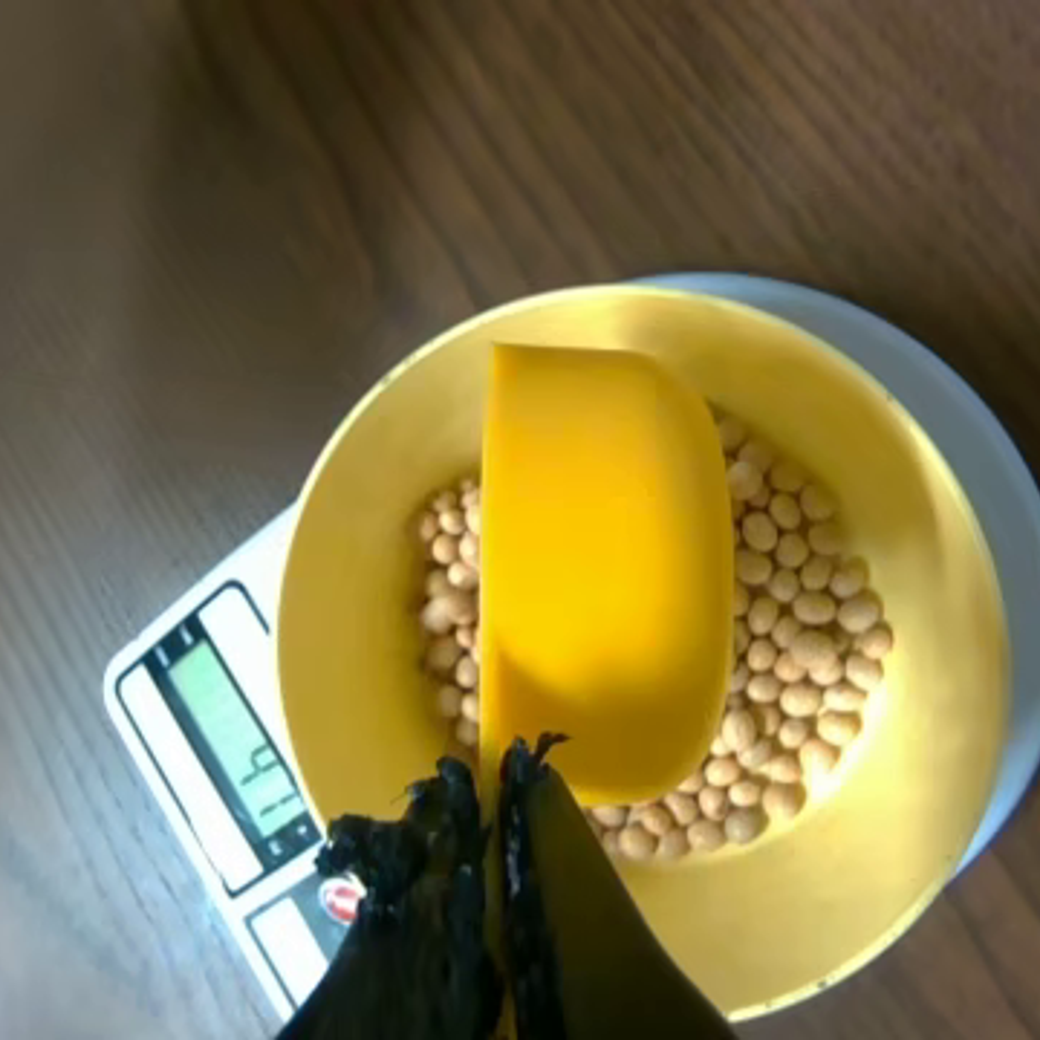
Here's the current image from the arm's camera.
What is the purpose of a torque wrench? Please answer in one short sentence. A torque wrench is used to tighten fasteners to a specified torque.
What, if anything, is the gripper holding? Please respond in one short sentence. The gripper is holding a yellow scoop.
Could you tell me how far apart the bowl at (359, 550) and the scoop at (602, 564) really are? 74 millimetres
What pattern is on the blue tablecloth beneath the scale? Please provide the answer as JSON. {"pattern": null, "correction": "There is no blue tablecloth; the scale rests on a brown surface with a wood grain."}
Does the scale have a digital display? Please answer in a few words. Yes, it does.
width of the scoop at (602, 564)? 34 millimetres
